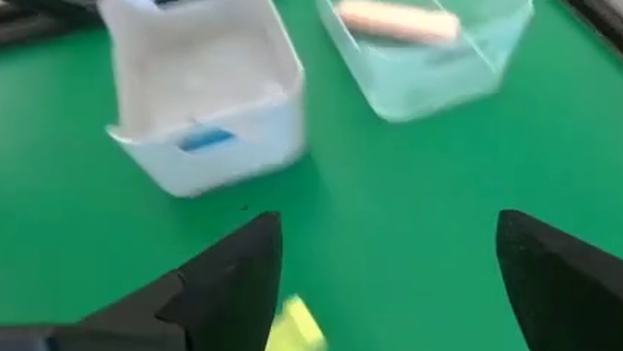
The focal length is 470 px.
<question>Work out how far the yellow block @ (293,331) is from the spot at (509,182). (in centimeters) Number only.</question>
<answer>19</answer>
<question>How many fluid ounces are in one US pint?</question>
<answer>16 fluid ounces.</answer>
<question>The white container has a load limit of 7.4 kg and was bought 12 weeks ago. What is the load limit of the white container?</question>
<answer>The white container's load limit is 7.4 kg.</answer>
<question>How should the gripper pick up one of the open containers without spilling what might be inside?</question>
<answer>Grip the rim and keep it level.</answer>
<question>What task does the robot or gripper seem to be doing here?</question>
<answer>Probably sorting objects into containers.</answer>
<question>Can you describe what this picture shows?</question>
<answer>Dark gripper fingers reach over a green surface with a yellow object near the left finger, a whitish container, and a pale green see-through container holding a pinkish-orange item.</answer>
<question>Which of the spot at (332,234) and the yellow block @ (293,331) is at the front, depth-wise?</question>
<answer>yellow block @ (293,331)</answer>
<question>How far back from the lens is the spot at (509,182)? (in centimeters) Number only.</question>
<answer>35</answer>
